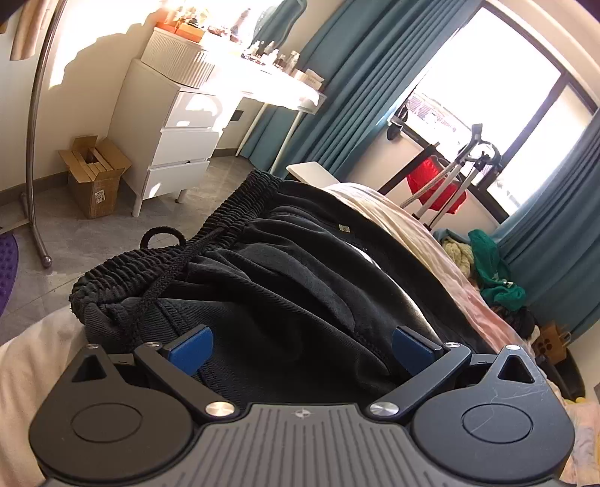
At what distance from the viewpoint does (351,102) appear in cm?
168.7

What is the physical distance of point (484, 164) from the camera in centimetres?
104.2

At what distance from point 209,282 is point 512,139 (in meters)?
2.235

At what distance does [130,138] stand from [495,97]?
91.20 inches

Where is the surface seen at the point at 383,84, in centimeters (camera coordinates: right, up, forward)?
(52.9, 118.0, 154.5)

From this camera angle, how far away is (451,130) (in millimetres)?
1712

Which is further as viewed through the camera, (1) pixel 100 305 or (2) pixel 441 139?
(2) pixel 441 139

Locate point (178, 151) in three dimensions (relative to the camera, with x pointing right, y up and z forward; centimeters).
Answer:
(-52.0, 45.2, 101.2)

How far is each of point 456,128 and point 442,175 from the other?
2.890 feet

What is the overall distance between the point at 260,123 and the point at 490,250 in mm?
1878

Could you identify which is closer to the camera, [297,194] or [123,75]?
[297,194]

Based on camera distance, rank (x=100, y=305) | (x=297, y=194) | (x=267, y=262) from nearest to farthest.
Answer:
(x=100, y=305) < (x=267, y=262) < (x=297, y=194)

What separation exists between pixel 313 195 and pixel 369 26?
6.229 feet

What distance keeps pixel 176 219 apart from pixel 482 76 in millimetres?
2286

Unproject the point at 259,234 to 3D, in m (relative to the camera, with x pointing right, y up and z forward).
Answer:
(-0.050, 0.029, 0.307)

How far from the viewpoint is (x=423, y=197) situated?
1.433 meters

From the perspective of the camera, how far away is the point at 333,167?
6.193 feet

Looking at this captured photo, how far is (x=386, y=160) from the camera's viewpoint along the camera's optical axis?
5.999ft

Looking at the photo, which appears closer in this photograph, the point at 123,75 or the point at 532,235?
the point at 123,75

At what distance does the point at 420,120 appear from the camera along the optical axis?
179.5cm

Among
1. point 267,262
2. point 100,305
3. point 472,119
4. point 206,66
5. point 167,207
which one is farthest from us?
point 472,119

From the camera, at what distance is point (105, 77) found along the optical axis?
2.460 ft

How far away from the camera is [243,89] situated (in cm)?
103.3
